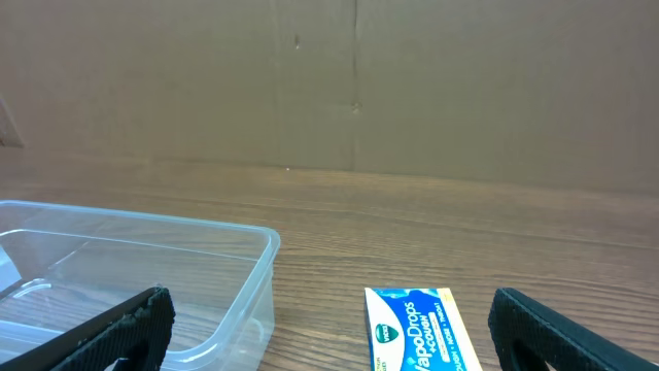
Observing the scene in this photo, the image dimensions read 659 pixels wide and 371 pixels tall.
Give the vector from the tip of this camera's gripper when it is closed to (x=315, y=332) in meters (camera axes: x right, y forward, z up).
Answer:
(-0.010, 0.217, -0.104)

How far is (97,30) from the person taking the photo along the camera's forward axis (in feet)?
2.075

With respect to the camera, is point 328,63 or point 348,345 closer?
point 348,345

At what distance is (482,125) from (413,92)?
0.128 m

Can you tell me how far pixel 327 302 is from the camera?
345mm

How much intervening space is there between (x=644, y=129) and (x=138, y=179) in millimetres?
856

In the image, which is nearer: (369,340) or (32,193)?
(369,340)

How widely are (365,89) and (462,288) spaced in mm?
358

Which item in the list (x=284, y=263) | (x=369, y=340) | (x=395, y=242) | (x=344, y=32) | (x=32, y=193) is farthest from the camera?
(x=32, y=193)

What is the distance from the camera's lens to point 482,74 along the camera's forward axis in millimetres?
526

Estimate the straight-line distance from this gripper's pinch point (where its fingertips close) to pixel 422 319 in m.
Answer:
0.223

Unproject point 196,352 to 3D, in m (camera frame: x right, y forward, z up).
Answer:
(-0.072, 0.184, -0.094)

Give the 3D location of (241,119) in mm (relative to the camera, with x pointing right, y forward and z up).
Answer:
(-165, 647, 126)

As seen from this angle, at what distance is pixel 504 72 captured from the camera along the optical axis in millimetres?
518

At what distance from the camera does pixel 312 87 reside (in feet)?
1.941

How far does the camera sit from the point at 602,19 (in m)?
0.464

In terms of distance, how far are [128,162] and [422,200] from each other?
24.13 inches

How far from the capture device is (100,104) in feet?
2.303

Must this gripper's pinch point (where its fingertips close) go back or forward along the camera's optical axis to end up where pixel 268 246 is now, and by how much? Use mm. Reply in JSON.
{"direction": "forward", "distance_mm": 172}

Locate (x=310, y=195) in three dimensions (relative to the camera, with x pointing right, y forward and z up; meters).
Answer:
(-0.027, 0.562, -0.019)

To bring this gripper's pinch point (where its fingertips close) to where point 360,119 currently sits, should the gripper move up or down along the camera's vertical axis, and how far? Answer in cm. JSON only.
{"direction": "up", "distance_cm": 15.1}

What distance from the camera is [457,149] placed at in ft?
1.917

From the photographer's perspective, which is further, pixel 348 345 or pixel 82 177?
pixel 82 177

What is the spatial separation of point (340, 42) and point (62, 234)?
463mm

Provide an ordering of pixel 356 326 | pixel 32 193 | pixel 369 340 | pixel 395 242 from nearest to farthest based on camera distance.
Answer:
1. pixel 369 340
2. pixel 356 326
3. pixel 395 242
4. pixel 32 193

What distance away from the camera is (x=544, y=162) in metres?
0.561

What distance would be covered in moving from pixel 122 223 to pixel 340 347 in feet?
0.784
